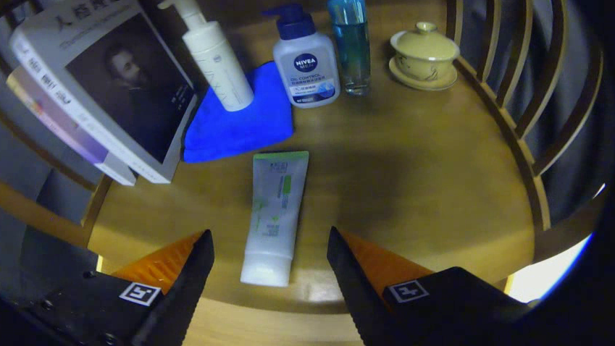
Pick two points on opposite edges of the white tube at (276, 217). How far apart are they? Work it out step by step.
True span: about 4.3 cm
Edge pixels: (250, 214), (299, 220)
Span in the image = sqrt((299 - 250)^2 + (220 - 214)^2) = 49 px
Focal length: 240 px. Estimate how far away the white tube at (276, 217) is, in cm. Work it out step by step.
Depth = focal length * true span / span in the image = 240 * 4.3 / 49 = 21.1 cm
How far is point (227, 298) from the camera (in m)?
0.167
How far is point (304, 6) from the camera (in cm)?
26.4
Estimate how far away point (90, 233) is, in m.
0.246
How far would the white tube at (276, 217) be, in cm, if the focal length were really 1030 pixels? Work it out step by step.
Depth = focal length * true span / span in the image = 1030 * 4.3 / 49 = 90.4 cm
